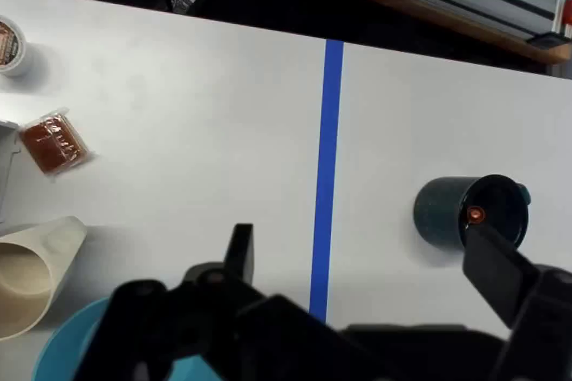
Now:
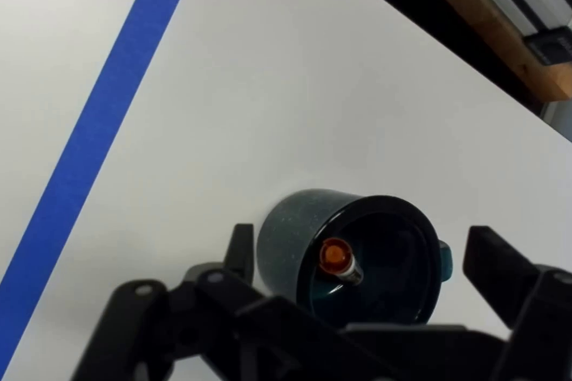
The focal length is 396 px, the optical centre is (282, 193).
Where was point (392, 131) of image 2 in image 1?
[464, 128]
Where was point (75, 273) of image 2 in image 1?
[337, 267]
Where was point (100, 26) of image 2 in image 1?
[310, 146]
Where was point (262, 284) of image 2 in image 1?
[424, 241]
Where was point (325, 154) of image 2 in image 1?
[432, 158]
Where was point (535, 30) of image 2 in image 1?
[531, 36]
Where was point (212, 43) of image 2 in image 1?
[359, 128]
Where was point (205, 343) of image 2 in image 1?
on the gripper
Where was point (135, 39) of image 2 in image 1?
[326, 144]
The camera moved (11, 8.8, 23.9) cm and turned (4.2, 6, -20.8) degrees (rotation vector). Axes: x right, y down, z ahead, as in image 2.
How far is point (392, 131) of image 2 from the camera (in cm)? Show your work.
Match in image 1: (464, 128)
Lens distortion: small
Without the rotation = (464, 128) rotated by (-4.2, -6, 20.8) degrees = (422, 217)
Parallax in y = 217 - 131 = 86 px
Pixels from centre = 217 - 193 = 24 px
Depth = (focal length × move down - pixels from centre × move ahead) / parallax = (396 × 8.8 - 24 × 23.9) / 86 = (3484.8 - 573.6) / 86 = 2911.2 / 86 = 33.9 cm
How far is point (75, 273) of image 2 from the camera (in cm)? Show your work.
Match in image 1: (337, 267)
Lens distortion: small
Without the rotation = (337, 267) rotated by (-4.2, -6, 20.8) degrees = (261, 304)
Parallax in x = 261 - 75 = 186 px
Pixels from centre = 261 - 282 = -21 px
Depth = (focal length × move right - pixels from centre × move ahead) / parallax = (396 × 11 - (-21) × 23.9) / 186 = (4356 - (-501.9)) / 186 = 4857.9 / 186 = 26.1 cm
